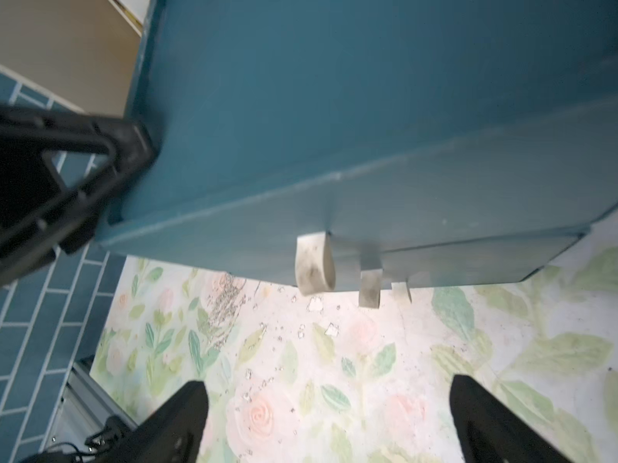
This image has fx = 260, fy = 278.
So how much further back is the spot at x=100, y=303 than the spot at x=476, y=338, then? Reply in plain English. Around 16 in deeper.
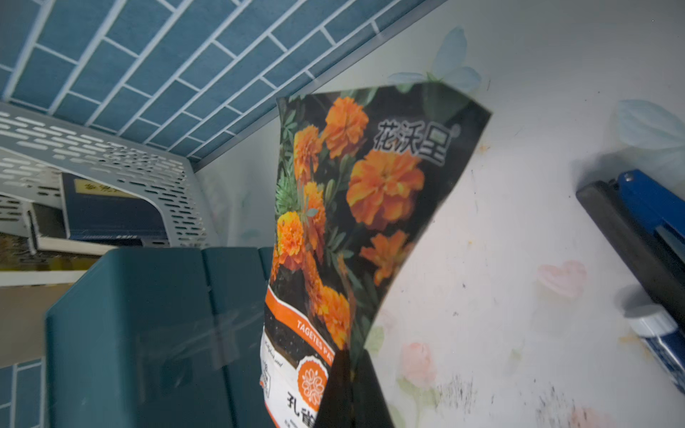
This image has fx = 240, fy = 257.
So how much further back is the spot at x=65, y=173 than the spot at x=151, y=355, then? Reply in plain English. Around 8 in deeper.
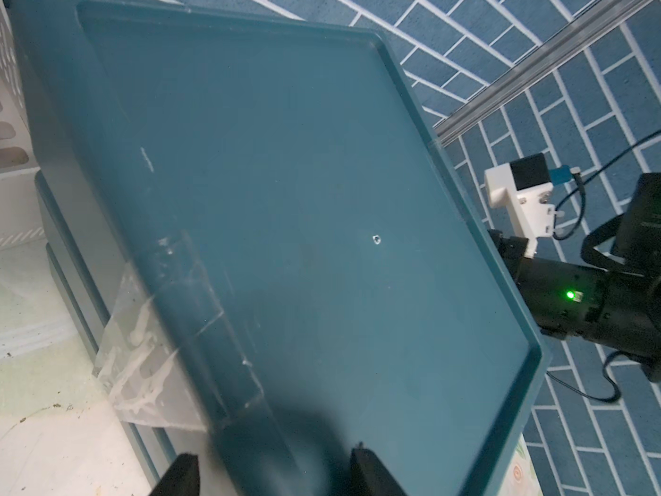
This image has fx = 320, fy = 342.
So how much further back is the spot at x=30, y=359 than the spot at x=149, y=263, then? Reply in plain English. Around 5 in deeper.
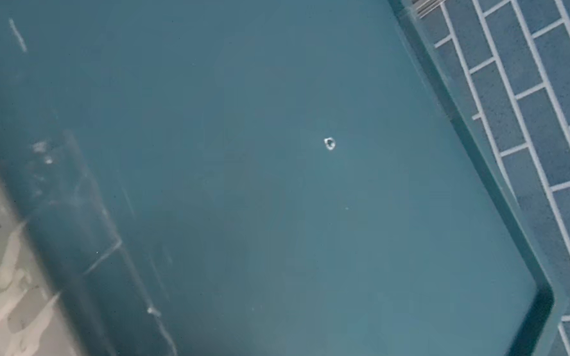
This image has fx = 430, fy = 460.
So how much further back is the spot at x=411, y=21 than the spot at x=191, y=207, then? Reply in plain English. Around 4 in deeper.
